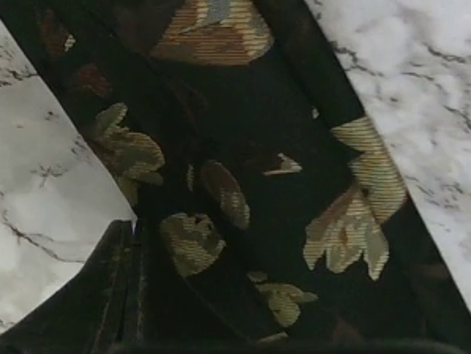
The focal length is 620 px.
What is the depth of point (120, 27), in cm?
12.6
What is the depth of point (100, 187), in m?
0.15
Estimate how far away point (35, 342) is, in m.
0.08
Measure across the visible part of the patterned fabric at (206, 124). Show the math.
Real size ≈ 5.7 cm
Edge pixels: (121, 186), (325, 39)
Size in pixels = √((325 − 121)² + (186 − 39)²) = 251 px
